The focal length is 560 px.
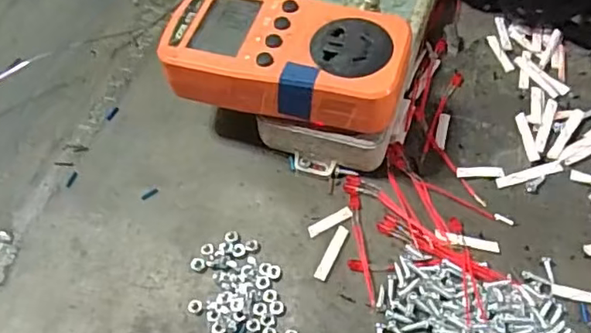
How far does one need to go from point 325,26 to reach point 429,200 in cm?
11.2

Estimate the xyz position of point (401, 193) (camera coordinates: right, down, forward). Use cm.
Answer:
(6.0, 1.5, 31.5)

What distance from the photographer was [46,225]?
325 mm

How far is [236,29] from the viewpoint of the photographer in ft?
1.017

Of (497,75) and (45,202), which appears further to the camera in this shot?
(497,75)

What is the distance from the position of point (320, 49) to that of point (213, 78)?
59mm

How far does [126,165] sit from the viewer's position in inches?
13.60

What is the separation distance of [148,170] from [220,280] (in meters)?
0.090

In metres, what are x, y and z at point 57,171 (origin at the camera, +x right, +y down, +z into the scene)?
(-0.146, 0.003, 0.346)

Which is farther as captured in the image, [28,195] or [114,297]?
[28,195]

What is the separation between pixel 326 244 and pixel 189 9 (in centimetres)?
15.4

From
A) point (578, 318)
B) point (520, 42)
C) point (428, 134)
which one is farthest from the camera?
point (520, 42)

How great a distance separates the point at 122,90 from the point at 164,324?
0.567 feet

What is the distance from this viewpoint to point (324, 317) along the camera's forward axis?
27.9cm

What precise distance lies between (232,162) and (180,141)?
39mm

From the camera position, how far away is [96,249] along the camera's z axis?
1.033ft

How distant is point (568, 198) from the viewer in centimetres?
31.2

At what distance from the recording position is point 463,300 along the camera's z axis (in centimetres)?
27.2

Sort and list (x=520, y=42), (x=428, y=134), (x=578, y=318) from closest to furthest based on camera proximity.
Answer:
(x=578, y=318), (x=428, y=134), (x=520, y=42)

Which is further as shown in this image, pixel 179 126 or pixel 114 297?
pixel 179 126

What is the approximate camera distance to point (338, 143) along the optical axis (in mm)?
312

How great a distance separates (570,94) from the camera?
1.168 feet

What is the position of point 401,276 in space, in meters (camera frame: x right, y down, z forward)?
(0.055, 0.057, 0.285)
